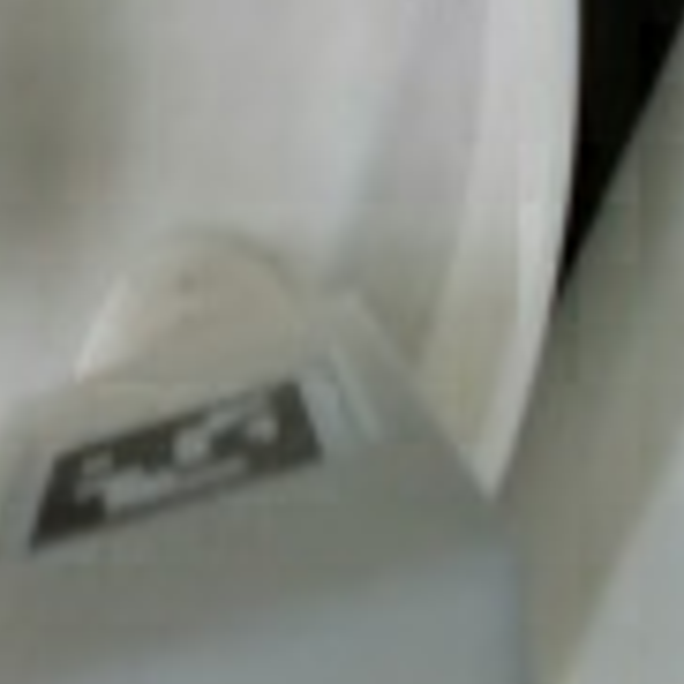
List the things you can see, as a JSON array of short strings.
["grey piece with a dark patterned label", "whitish curved form", "rounded cream bump", "dark gap", "grey-beige slanted surface"]
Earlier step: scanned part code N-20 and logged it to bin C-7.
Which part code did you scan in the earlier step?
N-20
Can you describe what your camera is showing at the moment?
The view is a blurry close-up of pale, smooth surfaces. A grey piece with a dark patterned label sits in the lower left, in front of a whitish curved form with a rounded bump. A dark gap shows at the upper right, beside a grey-beige slanted surface.
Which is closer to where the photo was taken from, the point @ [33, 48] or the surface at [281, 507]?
The surface at [281, 507]
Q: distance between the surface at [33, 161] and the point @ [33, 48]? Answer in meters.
0.008 m
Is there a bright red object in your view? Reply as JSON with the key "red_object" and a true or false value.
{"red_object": false}
